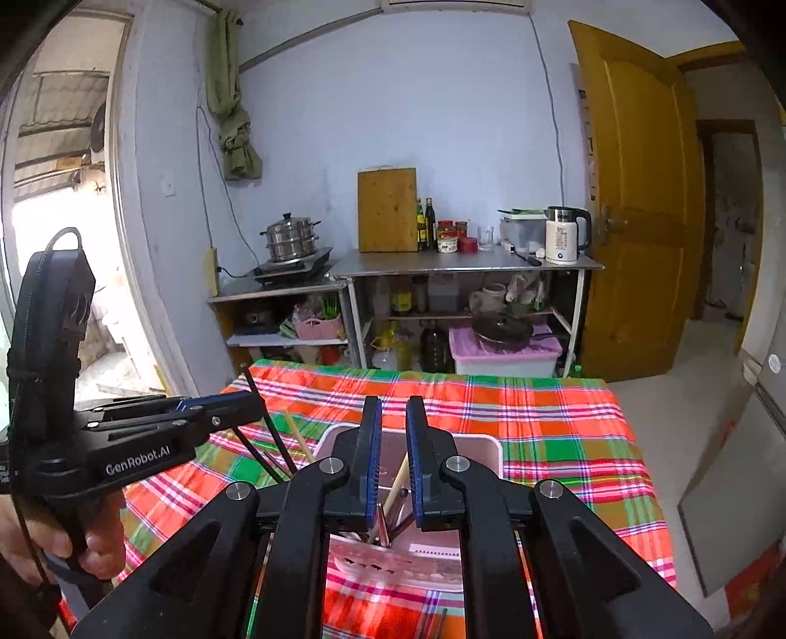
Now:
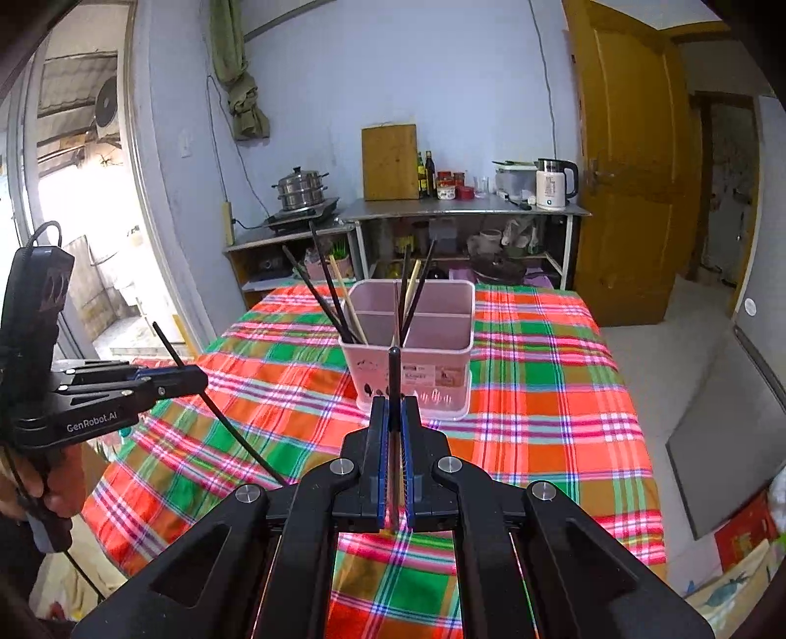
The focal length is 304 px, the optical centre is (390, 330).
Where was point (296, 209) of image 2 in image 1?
[285, 260]
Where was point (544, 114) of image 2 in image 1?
[551, 156]
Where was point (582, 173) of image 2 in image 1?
[594, 222]
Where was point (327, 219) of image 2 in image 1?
[318, 273]
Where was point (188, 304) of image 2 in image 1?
[168, 355]
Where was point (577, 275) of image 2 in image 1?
[586, 331]
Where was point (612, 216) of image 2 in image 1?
[624, 266]
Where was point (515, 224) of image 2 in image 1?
[520, 279]
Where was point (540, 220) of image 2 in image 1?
[547, 274]
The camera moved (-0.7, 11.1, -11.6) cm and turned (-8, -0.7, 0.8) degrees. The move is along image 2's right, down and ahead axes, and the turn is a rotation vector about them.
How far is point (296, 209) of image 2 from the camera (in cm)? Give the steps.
In image 1: (285, 260)
Lens distortion: too large to triangulate
Depth ≈ 138.8 cm
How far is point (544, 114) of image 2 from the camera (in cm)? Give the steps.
In image 1: (551, 156)
Lens distortion: too large to triangulate
Depth ≈ 121.3 cm
